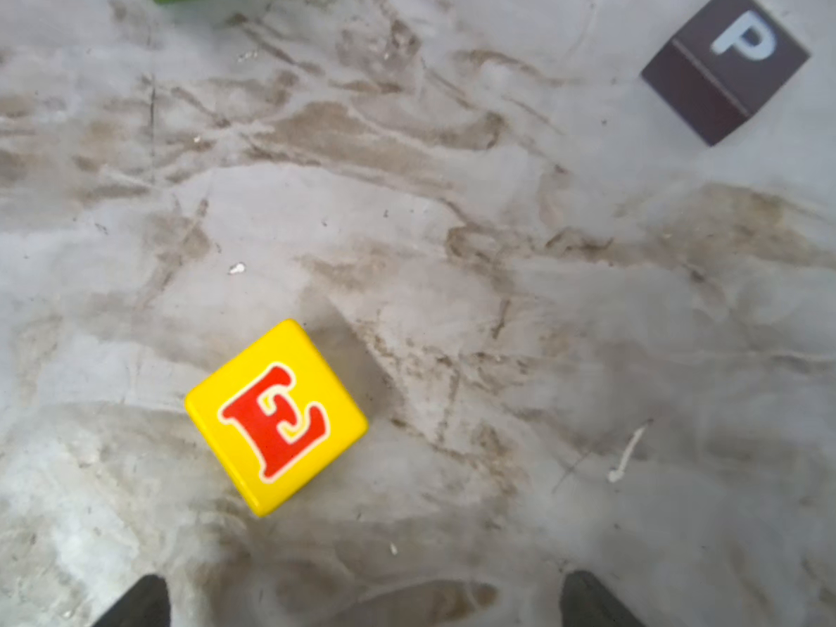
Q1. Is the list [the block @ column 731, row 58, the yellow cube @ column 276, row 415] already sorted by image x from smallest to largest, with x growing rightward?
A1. no

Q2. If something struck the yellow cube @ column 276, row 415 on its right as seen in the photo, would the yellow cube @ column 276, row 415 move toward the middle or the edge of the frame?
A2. the edge

